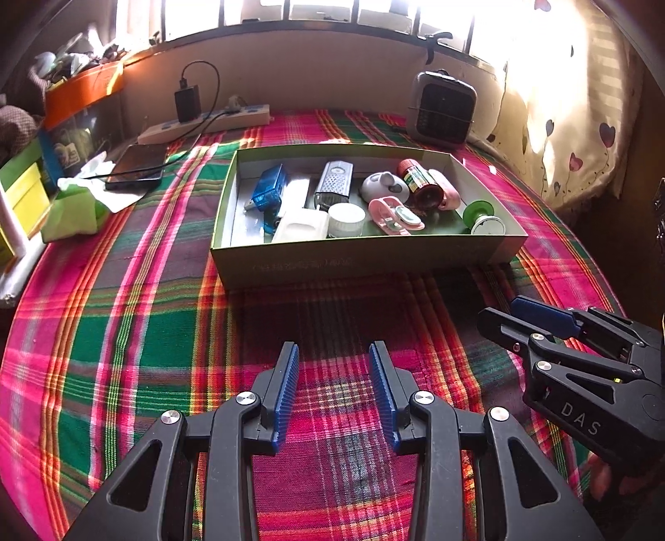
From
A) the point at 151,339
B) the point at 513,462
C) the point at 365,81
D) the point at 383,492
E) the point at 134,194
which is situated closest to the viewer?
the point at 513,462

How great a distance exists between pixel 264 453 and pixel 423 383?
0.094 meters

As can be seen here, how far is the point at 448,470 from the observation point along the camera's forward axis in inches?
1.83

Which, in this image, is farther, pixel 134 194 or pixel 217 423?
pixel 134 194

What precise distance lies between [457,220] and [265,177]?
0.615 feet

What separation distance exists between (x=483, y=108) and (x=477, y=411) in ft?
2.264

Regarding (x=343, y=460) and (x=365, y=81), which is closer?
(x=343, y=460)

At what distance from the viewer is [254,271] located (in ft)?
0.476

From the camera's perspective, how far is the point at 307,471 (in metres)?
0.095

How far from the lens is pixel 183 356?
12.5 cm

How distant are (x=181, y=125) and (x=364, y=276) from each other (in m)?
0.429

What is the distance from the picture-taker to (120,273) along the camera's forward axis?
0.155 meters

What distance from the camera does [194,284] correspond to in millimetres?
156

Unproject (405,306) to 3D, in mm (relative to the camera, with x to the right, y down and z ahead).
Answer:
(47, 15, 159)

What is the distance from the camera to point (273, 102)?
448 millimetres

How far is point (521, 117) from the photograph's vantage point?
1.324ft

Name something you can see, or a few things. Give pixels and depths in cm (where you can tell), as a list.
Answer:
- heater [442, 106]: 32.0 cm
- pink-and-green plaid cloth [124, 333]: 12.6 cm
- green box [366, 254]: 15.2 cm
- barred window [290, 16]
- white power strip [239, 120]: 35.8 cm
- heart-print cream curtain [573, 137]

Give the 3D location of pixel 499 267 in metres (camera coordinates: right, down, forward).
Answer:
(0.148, -0.013, 0.191)
